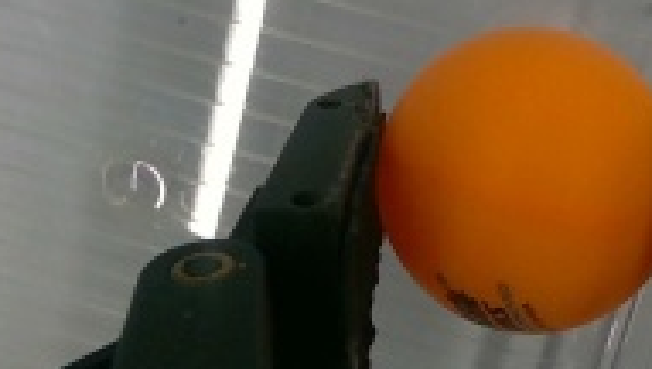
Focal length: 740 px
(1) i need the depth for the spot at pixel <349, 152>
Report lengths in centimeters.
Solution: The depth is 8.0 cm.
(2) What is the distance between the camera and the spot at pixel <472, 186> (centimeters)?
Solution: 7.5 cm, roughly.
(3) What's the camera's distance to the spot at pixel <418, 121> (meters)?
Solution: Maybe 0.083 m.
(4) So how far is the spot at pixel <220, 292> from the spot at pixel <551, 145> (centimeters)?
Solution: roughly 3.5 cm
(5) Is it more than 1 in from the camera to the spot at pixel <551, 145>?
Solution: yes
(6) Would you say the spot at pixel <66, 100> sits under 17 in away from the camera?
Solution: yes
